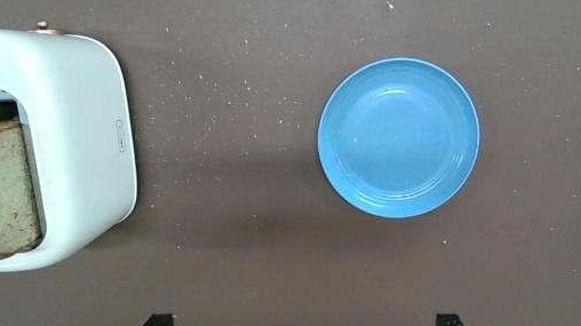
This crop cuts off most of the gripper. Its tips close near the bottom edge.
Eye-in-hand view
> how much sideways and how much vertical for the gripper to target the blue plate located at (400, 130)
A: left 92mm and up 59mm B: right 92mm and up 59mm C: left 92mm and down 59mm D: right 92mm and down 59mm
B
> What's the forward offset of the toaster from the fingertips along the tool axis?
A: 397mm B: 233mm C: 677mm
B
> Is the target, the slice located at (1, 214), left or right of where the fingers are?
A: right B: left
B
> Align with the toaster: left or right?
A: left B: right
A
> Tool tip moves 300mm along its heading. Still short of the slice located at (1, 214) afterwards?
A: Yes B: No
B
